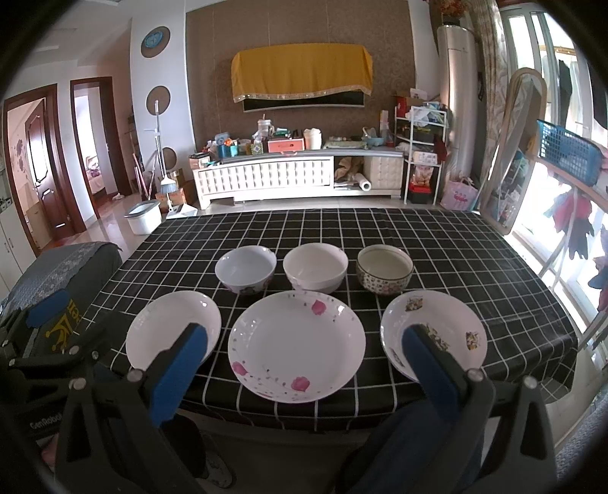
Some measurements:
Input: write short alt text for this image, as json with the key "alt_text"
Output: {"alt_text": "three bowls and three plates arranged in two rows on a black checked tablecloth in a living room"}
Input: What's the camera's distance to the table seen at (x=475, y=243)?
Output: 52.8 cm
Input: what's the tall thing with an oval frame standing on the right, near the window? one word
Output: mirror
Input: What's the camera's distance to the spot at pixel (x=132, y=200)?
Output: 257.1 cm
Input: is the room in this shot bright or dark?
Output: bright, with daylight
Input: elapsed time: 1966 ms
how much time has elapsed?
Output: 1966 ms
